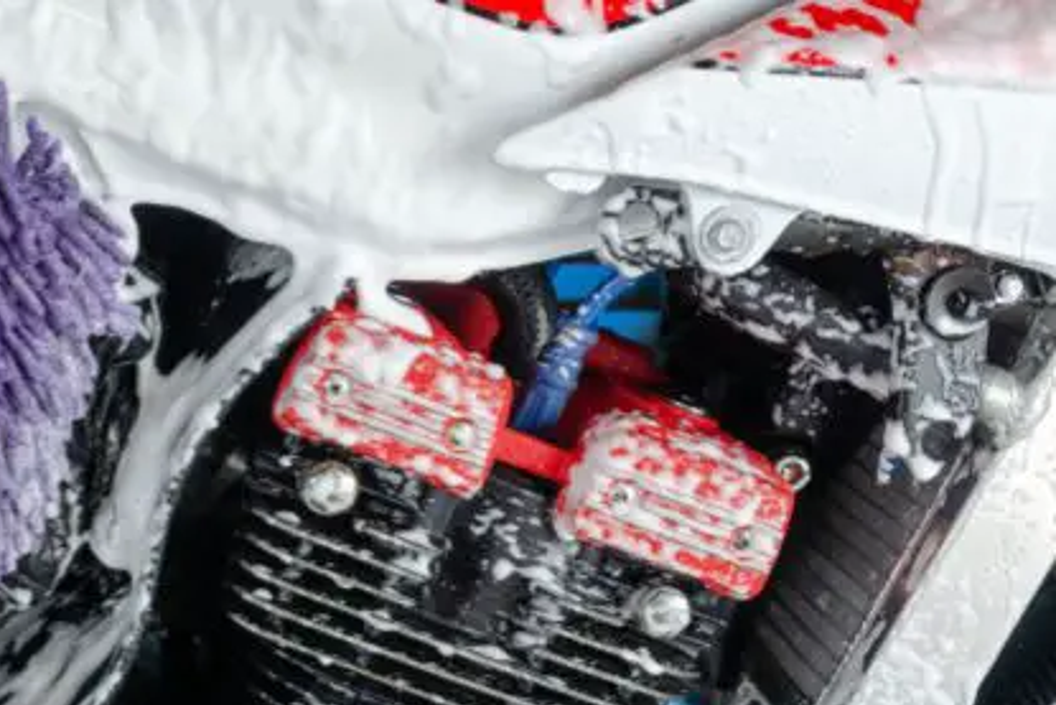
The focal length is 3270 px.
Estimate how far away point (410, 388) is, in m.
1.374
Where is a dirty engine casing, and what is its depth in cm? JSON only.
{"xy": [464, 604], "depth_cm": 142.8}
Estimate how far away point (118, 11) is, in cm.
135.3
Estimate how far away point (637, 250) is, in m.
1.340
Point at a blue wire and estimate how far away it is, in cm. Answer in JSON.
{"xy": [566, 360], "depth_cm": 143.3}
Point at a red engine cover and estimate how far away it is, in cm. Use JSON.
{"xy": [678, 497], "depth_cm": 138.9}
